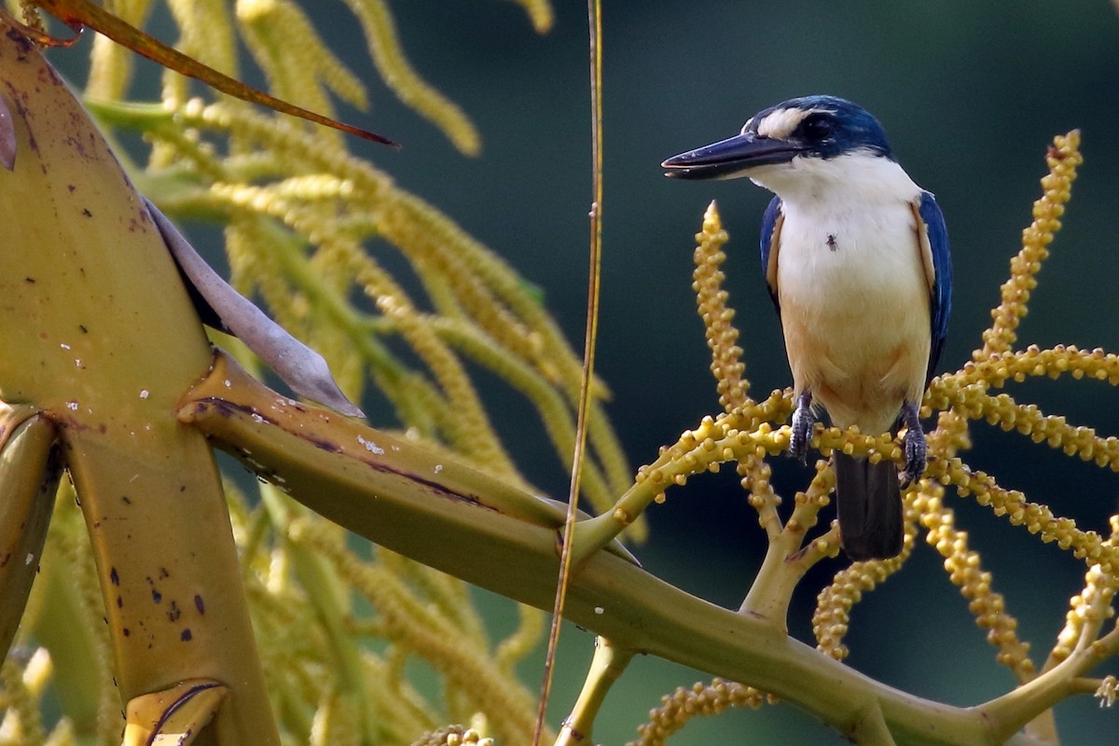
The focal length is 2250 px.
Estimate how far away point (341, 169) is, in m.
0.71
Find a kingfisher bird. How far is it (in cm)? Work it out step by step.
Position in the image: (846, 290)
Opposite edges: (806, 99), (900, 551)
Apparent size = √((900 − 806)² + (551 − 99)²) = 462 px
Physical size ≈ 17.0 cm
Distance = focal length × physical size / apparent size = 2250 × 17.0 / 462 = 82.8 cm
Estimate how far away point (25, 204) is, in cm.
53.4
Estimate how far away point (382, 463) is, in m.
0.54
